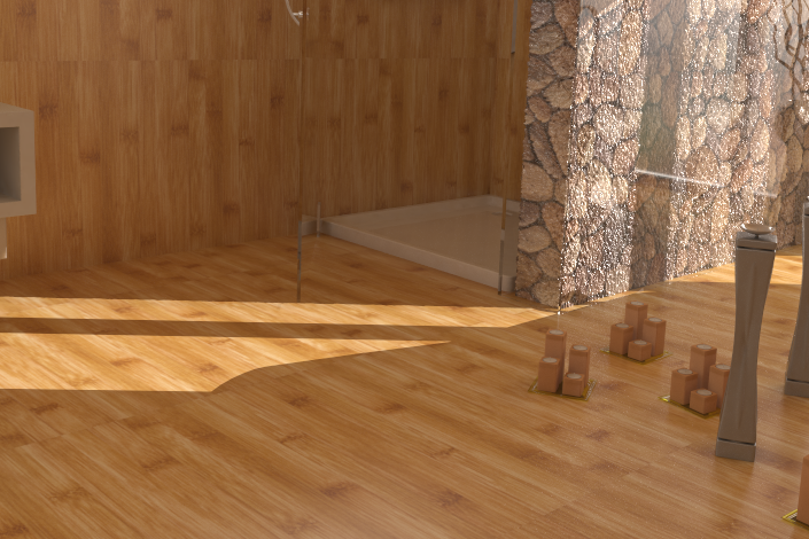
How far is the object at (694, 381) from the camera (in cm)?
235.4
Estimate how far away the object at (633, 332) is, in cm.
268.0
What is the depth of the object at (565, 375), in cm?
241.4
